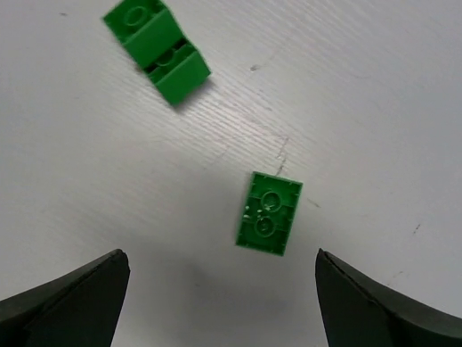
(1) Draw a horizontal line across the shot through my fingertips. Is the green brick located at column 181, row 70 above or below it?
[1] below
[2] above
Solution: 2
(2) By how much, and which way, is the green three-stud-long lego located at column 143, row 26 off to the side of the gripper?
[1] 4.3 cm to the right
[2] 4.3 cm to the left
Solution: 2
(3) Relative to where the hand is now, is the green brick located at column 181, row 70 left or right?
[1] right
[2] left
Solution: 2
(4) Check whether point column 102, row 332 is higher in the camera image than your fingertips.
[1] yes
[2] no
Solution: 2
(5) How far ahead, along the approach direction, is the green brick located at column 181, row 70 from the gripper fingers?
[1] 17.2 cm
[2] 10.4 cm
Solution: 2
